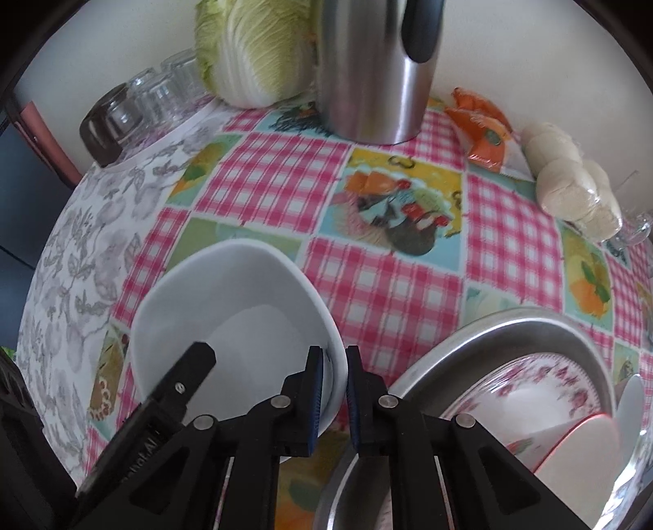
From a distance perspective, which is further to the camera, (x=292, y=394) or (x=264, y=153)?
(x=264, y=153)

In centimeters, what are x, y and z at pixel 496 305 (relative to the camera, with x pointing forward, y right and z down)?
(17.0, 13.3, 1.4)

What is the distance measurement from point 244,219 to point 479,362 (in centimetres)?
20.2

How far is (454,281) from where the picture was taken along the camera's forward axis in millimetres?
177

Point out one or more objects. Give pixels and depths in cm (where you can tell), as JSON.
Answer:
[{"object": "metal basin", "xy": [482, 338], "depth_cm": 11.1}, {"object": "steel thermos jug", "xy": [376, 69]}, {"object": "napa cabbage", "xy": [253, 49]}, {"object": "red-rimmed white plate", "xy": [579, 448]}, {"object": "floral plate", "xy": [543, 391]}]

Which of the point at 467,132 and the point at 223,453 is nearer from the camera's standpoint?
the point at 223,453

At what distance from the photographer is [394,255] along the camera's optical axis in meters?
0.185

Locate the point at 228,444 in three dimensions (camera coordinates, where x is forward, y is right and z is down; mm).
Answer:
(63, -32, 49)

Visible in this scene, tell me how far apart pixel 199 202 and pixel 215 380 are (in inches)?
6.56

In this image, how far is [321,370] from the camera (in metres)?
0.103

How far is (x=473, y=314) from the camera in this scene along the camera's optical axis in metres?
0.168

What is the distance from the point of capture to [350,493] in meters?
0.087

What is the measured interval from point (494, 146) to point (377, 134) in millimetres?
124

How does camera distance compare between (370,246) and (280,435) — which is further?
(370,246)

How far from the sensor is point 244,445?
56mm

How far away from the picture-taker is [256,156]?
0.229 m

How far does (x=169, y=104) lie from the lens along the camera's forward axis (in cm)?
22.6

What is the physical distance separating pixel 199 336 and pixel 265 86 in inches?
10.78
